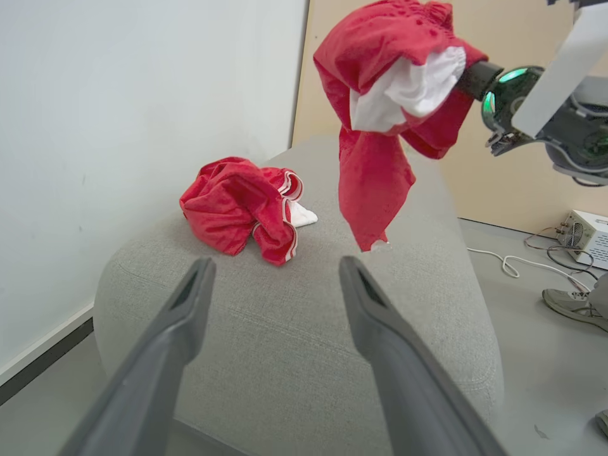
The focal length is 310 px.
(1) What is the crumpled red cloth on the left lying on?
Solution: A grey padded surface
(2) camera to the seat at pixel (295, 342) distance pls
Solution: Maybe 34.3 cm.
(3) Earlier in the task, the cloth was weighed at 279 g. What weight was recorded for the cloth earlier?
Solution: The cloth was recorded at 279 g.
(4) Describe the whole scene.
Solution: A crumpled red and white cloth lies on a grey, fabric-covered surface beside a white wall. Another robot arm at the upper right holds up a second red and white cloth, while two dark gripper fingers reach in from the bottom. In the background on the right are a shoe, some cables and a white box on a grey floor.
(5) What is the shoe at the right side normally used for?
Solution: Wearing on a foot
